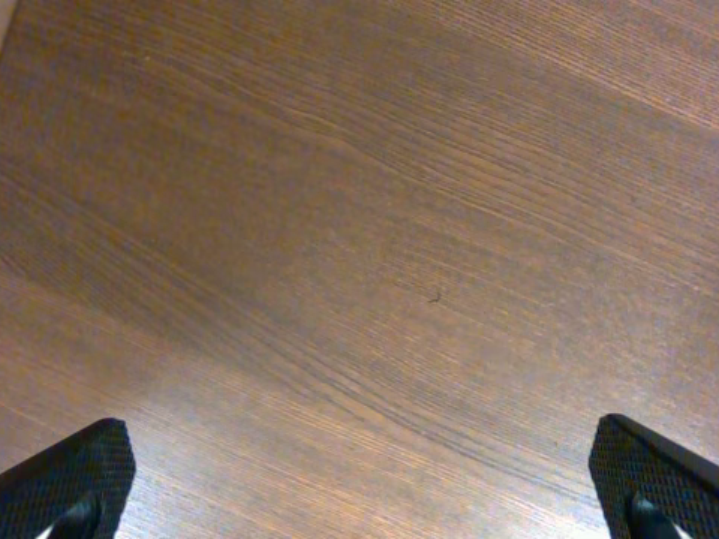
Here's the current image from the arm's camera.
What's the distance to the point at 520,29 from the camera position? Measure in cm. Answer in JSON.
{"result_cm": 32.8}
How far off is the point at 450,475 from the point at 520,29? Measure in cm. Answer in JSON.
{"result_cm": 31.3}
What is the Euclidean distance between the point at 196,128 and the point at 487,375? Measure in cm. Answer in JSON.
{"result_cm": 26.9}
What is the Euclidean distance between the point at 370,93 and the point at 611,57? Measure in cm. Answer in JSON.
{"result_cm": 16.5}
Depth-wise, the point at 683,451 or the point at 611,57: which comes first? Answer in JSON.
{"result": "point at 683,451"}
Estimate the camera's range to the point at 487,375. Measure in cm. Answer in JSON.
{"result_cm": 33.8}
